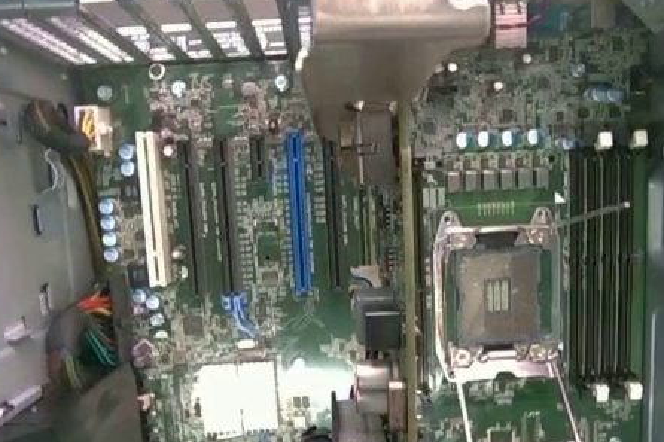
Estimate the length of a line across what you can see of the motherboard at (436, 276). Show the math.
True size ≈ 30.3 cm
Edge pixels: (132, 308), (642, 256)
Size in the image = √((642 - 132)² + (308 - 256)²) = 513 px
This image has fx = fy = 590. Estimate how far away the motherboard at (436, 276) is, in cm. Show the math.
Depth = focal length · true size / size in the image = 590 · 30.3 / 513 = 34.8 cm
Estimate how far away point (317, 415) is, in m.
0.36
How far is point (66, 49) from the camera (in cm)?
28.4
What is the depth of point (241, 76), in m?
0.33
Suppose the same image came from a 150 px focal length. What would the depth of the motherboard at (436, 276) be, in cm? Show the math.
Depth = focal length · true size / size in the image = 150 · 30.3 / 513 = 8.9 cm
